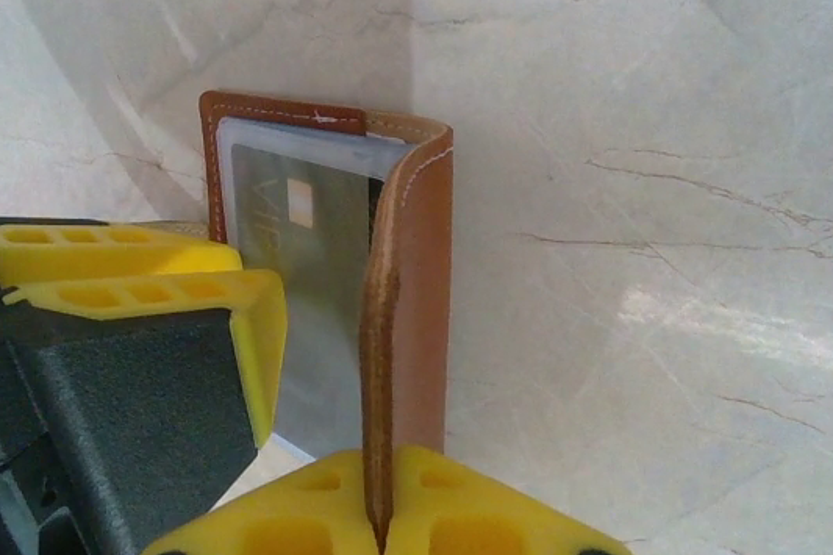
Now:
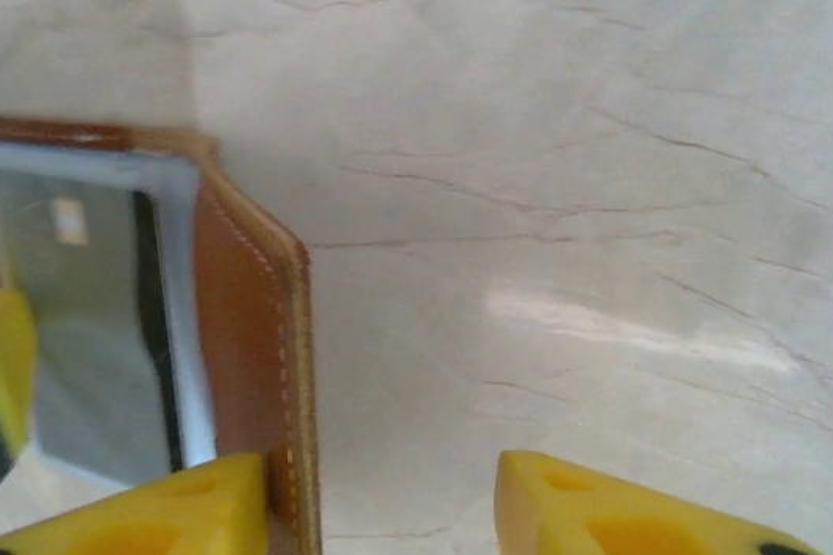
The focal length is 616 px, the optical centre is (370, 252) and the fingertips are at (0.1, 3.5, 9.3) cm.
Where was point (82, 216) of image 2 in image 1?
[313, 198]
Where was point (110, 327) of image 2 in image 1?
[331, 311]
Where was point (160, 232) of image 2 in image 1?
[378, 219]
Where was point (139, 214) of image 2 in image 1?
[370, 201]
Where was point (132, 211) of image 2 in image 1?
[364, 198]
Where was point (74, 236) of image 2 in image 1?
[305, 217]
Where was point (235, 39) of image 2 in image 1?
[484, 26]
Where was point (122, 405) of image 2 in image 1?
[331, 387]
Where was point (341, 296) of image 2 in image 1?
[565, 293]
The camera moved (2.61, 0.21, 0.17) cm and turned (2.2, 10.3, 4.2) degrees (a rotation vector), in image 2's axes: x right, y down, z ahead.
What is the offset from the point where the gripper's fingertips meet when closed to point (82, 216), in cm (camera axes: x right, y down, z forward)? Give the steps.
In image 1: (313, 198)
Lens distortion: small
With the camera's turn undone = (313, 198) rotated by (-2.2, -10.3, -4.2) degrees = (195, 229)
Shift in x = 195 - 82 = 113 px
Pixels from centre = 195 - 370 = -175 px
Depth = (focal length * move right - pixels from centre * move ahead) / shift = (616 * 2.61 - (-175) * 0.17) / 113 = (1607.76 - (-29.75)) / 113 = 1637.51 / 113 = 14.5 cm
Right of the camera = (x - centre x) * depth / focal length = (82 - 370) * 14.5 / 616 = -6.8 cm
Down from the camera = (y - centre y) * depth / focal length = (216 - 252) * 14.5 / 616 = -0.8 cm
Offset = (right, down, depth) - fingertips = (-6.8, -0.8, 14.5) - (0.1, 3.5, 9.3) = (-6.9, -4.3, 5.2) cm
Between the fingers? no
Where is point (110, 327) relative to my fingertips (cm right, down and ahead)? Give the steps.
In image 1: (331, 311)
Lens distortion: small
With the camera's turn undone = (331, 311) rotated by (-2.2, -10.3, -4.2) degrees = (222, 344)
Shift in x = 222 - 110 = 112 px
Pixels from centre = 222 - 370 = -148 px
Depth = (focal length * move right - pixels from centre * move ahead) / shift = (616 * 2.61 - (-148) * 0.17) / 112 = (1607.76 - (-25.16)) / 112 = 1632.92 / 112 = 14.6 cm
Right of the camera = (x - centre x) * depth / focal length = (110 - 370) * 14.6 / 616 = -6.2 cm
Down from the camera = (y - centre y) * depth / focal length = (327 - 252) * 14.6 / 616 = 1.8 cm
Offset = (right, down, depth) - fingertips = (-6.2, 1.8, 14.6) - (0.1, 3.5, 9.3) = (-6.3, -1.7, 5.3) cm
Between the fingers? no
